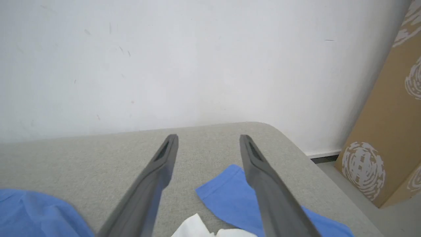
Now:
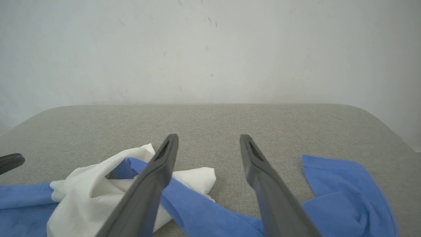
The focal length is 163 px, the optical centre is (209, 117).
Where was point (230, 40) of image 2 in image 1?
[146, 68]
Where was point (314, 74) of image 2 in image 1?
[228, 97]
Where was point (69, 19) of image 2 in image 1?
out of view
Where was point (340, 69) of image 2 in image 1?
[248, 91]
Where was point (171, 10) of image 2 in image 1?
[78, 38]
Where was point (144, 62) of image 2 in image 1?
[51, 91]
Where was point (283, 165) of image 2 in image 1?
[184, 190]
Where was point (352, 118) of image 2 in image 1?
[256, 133]
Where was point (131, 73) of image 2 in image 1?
[35, 105]
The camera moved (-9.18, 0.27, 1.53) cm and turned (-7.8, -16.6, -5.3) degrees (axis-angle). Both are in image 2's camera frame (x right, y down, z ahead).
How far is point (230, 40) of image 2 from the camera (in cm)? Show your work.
Same point in image 1: (146, 68)
Lens distortion: small
Corrected for the turn = (146, 68) rotated by (7.8, 16.6, 5.3) degrees = (200, 43)
Parallax in x = 200 - 230 = -30 px
Pixels from centre = 200 - 209 = -9 px
Depth = (focal length * move right - pixels from centre * move ahead) / parallax = (163 * (-9.18) - (-9) * 1.53) / (-30) = (-1496.34 - (-13.77)) / (-30) = -1482.57 / (-30) = 49.4 cm
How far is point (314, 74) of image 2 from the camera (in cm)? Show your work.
Same point in image 1: (228, 97)
Lens distortion: small
Corrected for the turn = (228, 97) rotated by (7.8, 16.6, 5.3) degrees = (283, 76)
Parallax in x = 283 - 314 = -31 px
Pixels from centre = 283 - 209 = 74 px
Depth = (focal length * move right - pixels from centre * move ahead) / parallax = (163 * (-9.18) - 74 * 1.53) / (-31) = (-1496.34 - 113.22) / (-31) = -1609.56 / (-31) = 51.9 cm
